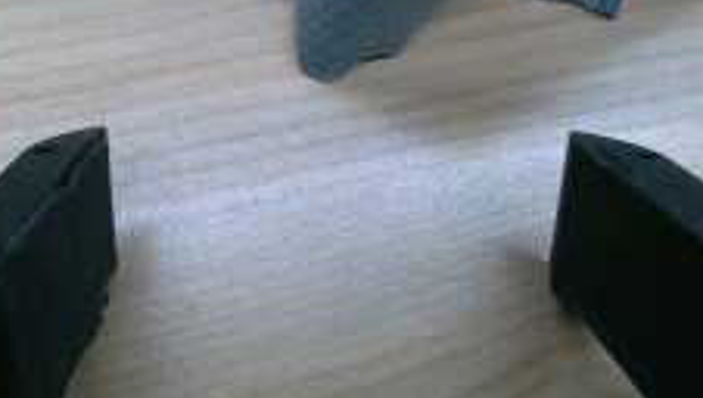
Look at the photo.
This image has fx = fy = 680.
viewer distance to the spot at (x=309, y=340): 9.9cm
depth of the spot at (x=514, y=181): 11.4cm
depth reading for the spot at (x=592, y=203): 8.5cm
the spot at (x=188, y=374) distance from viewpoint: 9.5cm
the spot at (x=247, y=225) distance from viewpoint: 10.6cm
